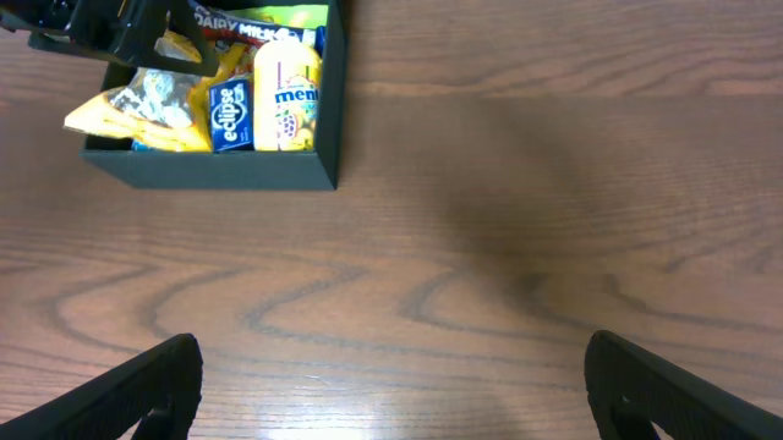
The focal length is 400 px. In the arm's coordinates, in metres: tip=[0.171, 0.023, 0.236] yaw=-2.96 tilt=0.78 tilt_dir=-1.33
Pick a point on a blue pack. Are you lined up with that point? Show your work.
Blue pack: pixel (229, 93)
Going straight down, the gripper lands at: (407, 363)
Gap right in the image ≈ -0.156 m
Gap up in the image ≈ 0.227 m
Image right, in the arm's axes = (cos(yaw), sin(yaw)) = (cos(-2.96), sin(-2.96)) = (-0.984, -0.181)
Image up, in the arm's axes = (-sin(yaw), cos(yaw)) = (0.181, -0.984)
Move = gap right × image right + gap up × image up = -0.156 × (-0.984, -0.181) + 0.227 × (0.181, -0.984) = (0.195, -0.195) m
Goal = tip + move = (0.171, 0.023) + (0.195, -0.195) = (0.366, -0.172) m
Length of the move = √(0.195² + (-0.195)²) = 0.276 m
Lined up (within 0.02 m)? 0.276 ≥ 0.02, so no
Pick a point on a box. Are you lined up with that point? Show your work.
Box: pixel (233, 170)
Going straight down, the gripper lands at: (407, 363)
Gap right in the image ≈ -0.147 m
Gap up in the image ≈ 0.155 m
Image right, in the arm's axes = (cos(yaw), sin(yaw)) = (cos(-2.96), sin(-2.96)) = (-0.984, -0.181)
Image up, in the arm's axes = (-sin(yaw), cos(yaw)) = (0.181, -0.984)
Move = gap right × image right + gap up × image up = -0.147 × (-0.984, -0.181) + 0.155 × (0.181, -0.984) = (0.173, -0.126) m
Goal = tip + move = (0.171, 0.023) + (0.173, -0.126) = (0.344, -0.103) m
Length of the move = √(0.173² + (-0.126)²) = 0.214 m
Lined up (within 0.02 m)? 0.214 ≥ 0.02, so no
